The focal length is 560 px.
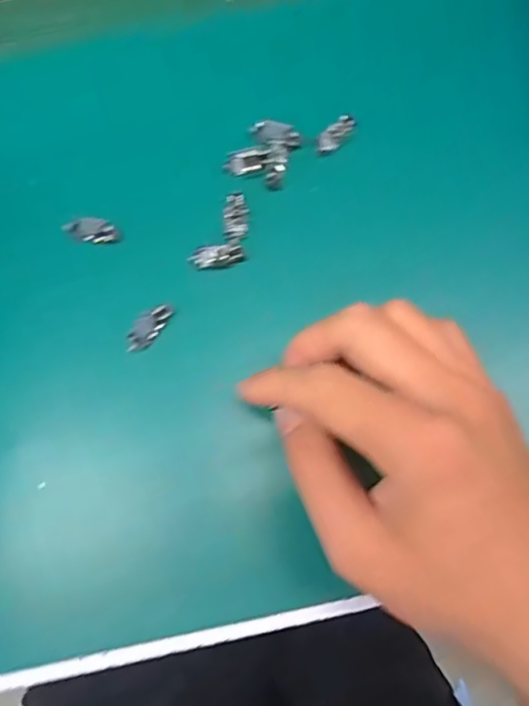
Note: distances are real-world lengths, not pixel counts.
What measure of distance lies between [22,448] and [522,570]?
30.6cm

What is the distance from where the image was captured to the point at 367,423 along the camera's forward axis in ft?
0.607

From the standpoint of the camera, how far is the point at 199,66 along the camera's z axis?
35.8 cm

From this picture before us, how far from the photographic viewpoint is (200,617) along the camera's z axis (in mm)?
424

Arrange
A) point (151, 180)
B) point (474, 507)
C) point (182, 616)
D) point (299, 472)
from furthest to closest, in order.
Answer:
1. point (182, 616)
2. point (151, 180)
3. point (299, 472)
4. point (474, 507)

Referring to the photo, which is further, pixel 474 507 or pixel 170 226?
pixel 170 226

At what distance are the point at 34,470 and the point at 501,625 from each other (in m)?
0.299

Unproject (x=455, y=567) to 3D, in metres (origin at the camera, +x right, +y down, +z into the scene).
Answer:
(0.061, 0.069, 0.180)

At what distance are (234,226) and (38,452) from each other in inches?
8.38

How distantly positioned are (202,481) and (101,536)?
0.082 metres

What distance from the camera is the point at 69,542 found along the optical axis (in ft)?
1.280

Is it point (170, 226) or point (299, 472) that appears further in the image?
point (170, 226)

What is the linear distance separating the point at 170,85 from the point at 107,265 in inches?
4.91

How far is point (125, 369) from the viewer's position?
406mm

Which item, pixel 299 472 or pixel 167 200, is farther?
pixel 167 200

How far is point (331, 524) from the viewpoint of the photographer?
0.201m

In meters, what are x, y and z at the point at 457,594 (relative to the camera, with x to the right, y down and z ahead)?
(0.063, 0.079, 0.183)

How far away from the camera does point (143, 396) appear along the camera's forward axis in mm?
414

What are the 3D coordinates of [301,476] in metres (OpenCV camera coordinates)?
(0.014, 0.046, 0.209)

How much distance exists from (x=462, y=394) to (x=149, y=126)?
278 millimetres

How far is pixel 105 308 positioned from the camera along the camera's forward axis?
0.392m

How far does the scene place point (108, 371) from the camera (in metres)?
0.400

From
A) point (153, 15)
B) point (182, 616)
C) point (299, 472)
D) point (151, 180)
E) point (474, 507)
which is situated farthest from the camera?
point (182, 616)
